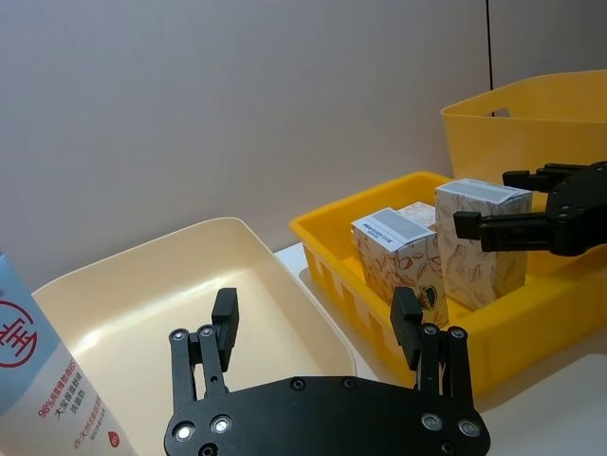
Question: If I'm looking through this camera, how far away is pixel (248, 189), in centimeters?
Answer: 47.5 centimeters

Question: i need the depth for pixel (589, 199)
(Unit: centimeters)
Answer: 21.0 centimeters

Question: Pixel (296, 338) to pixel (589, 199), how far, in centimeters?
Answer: 23.5 centimeters

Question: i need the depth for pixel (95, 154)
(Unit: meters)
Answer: 0.399 meters

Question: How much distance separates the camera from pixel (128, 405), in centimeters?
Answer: 32.2 centimeters

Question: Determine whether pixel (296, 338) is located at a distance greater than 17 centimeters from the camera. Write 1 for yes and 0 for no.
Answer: 1

